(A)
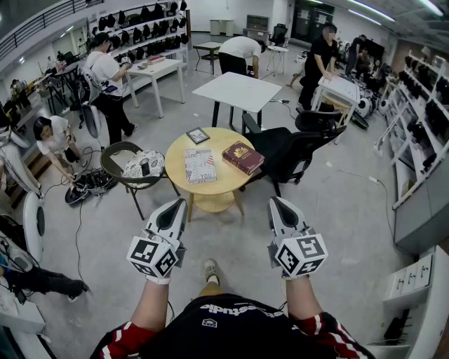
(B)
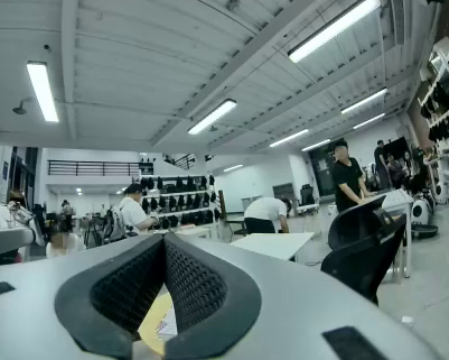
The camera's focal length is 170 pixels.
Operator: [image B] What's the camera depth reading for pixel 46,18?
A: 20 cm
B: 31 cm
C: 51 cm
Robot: C: 51 cm
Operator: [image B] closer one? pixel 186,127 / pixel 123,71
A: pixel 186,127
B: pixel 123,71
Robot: B: pixel 123,71
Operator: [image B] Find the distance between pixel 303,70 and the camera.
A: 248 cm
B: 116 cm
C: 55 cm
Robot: A: 248 cm
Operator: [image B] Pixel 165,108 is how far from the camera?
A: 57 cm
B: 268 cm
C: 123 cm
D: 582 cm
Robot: B: 268 cm
